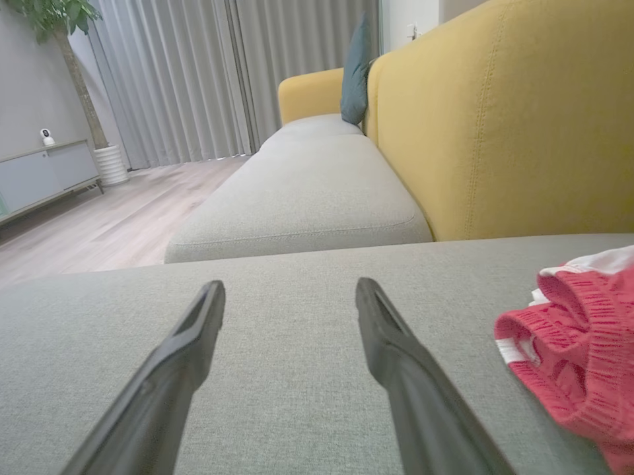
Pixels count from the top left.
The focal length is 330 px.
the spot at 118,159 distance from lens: 10.4 feet
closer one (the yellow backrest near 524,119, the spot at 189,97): the yellow backrest near 524,119
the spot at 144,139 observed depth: 12.4 feet
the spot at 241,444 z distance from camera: 0.6 feet
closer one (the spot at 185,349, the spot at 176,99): the spot at 185,349
